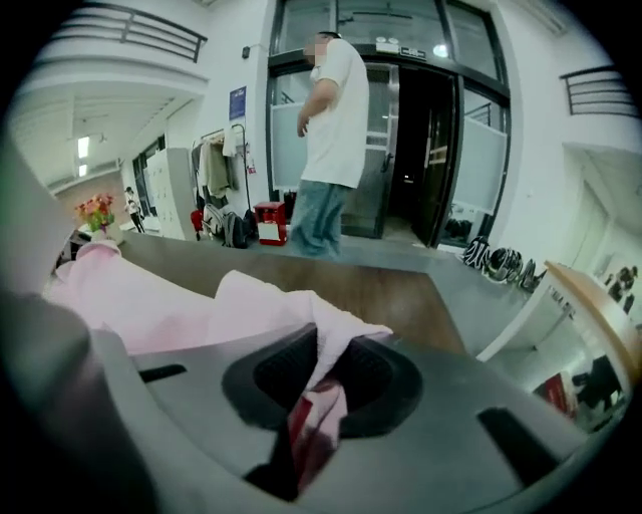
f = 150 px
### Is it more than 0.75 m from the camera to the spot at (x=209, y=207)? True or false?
true

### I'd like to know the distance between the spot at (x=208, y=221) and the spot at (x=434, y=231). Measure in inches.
~127.1 in

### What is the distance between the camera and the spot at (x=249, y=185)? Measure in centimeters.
~190.1 cm

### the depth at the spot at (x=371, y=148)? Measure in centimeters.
~164.5 cm

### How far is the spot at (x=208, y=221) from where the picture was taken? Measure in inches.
~71.0 in

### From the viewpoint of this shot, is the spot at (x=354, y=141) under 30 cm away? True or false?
false

